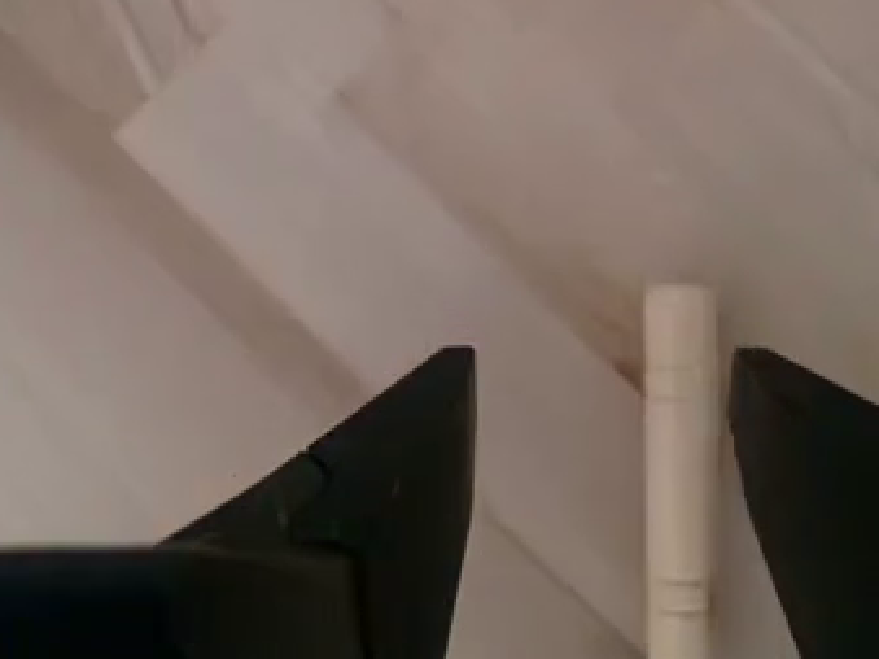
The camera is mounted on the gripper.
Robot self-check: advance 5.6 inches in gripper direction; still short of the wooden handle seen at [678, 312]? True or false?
false

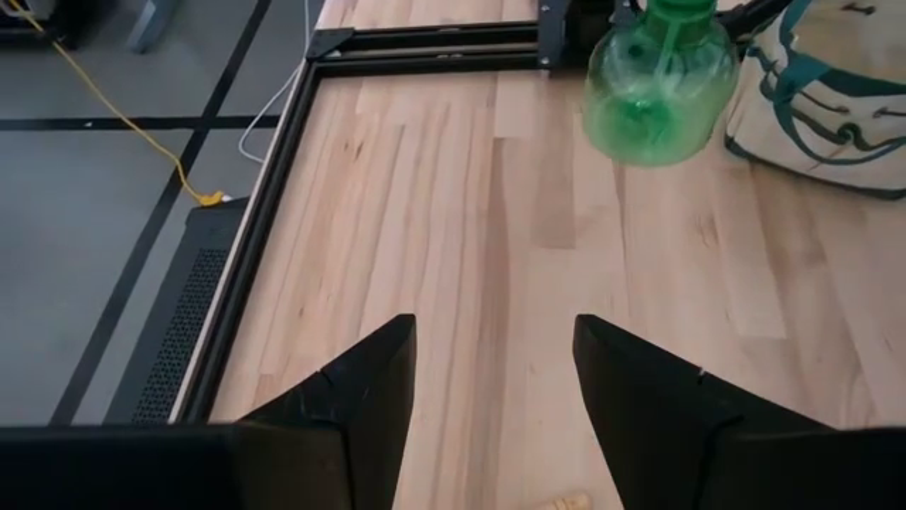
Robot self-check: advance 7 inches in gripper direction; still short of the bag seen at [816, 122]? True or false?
true

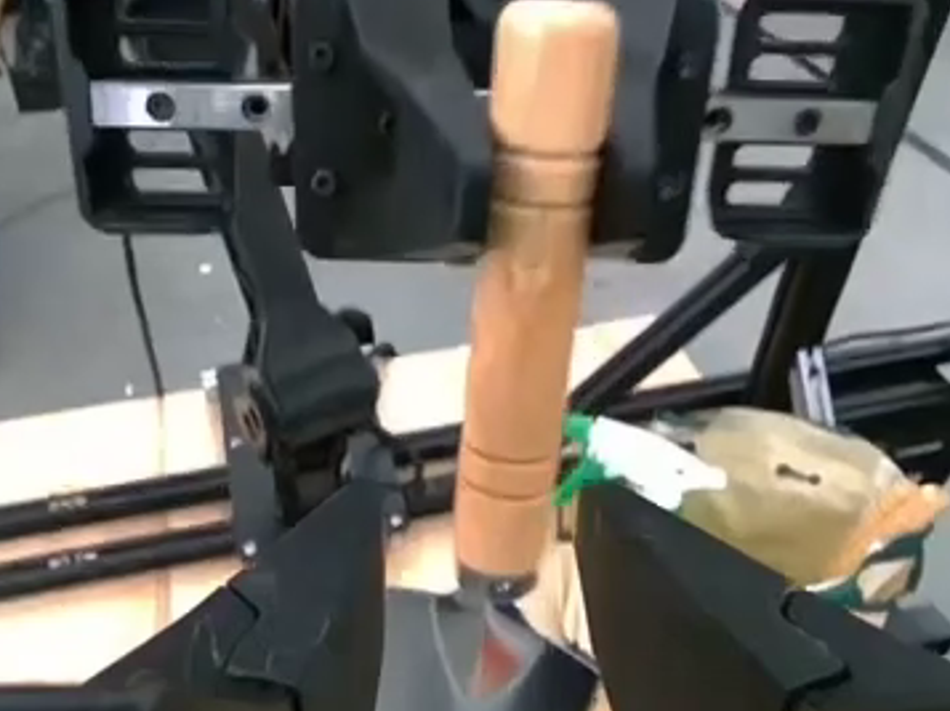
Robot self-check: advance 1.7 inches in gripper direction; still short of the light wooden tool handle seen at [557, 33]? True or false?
false

